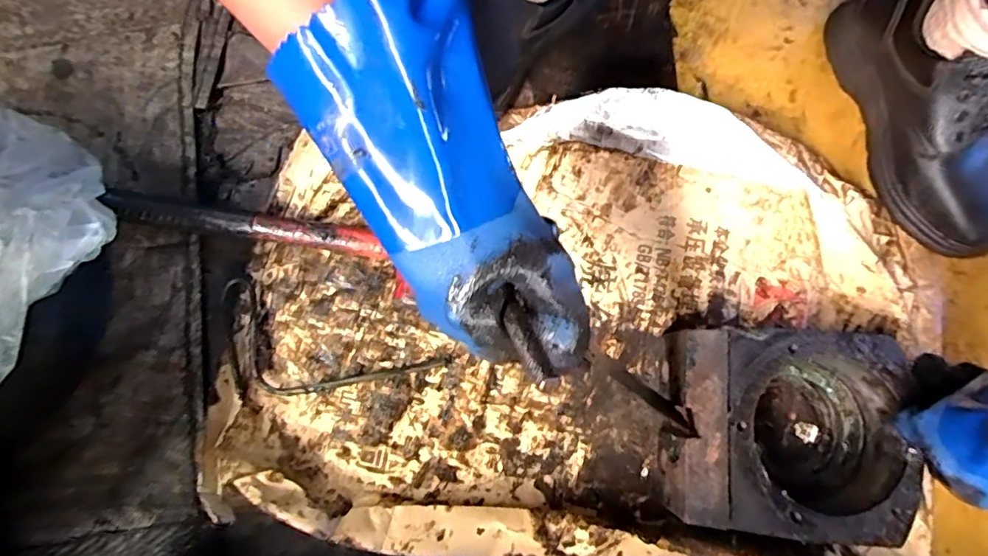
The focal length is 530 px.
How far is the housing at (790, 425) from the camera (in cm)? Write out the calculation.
Endpoints: (661, 463), (923, 463)
Real size ≈ 21.8 cm
Size in the image = 923 - 661 = 262 px
Distance from the camera = focal length × real size / size in the image = 530 × 21.8 / 262 = 44.1 cm
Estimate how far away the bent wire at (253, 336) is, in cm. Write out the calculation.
Endpoints: (228, 281), (443, 366)
Real size ≈ 21.0 cm
Size in the image = √((443 - 228)² + (366 - 281)²) = 231 px
Distance from the camera = focal length × real size / size in the image = 530 × 21.0 / 231 = 48.2 cm
